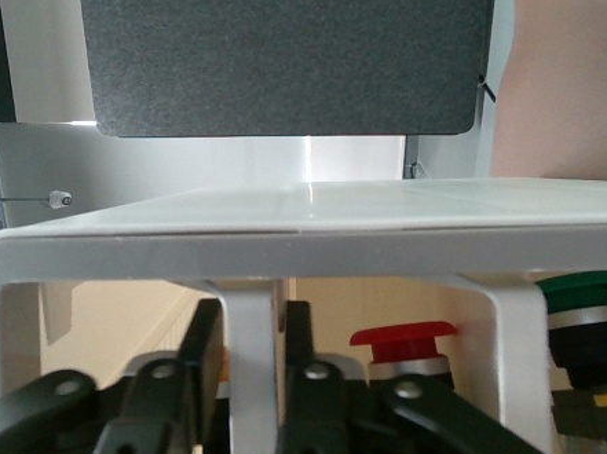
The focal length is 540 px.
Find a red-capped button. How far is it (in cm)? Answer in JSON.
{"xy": [394, 343], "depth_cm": 18.5}
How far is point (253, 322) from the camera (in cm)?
12.7
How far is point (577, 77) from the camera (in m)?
0.404
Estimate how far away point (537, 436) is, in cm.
13.0
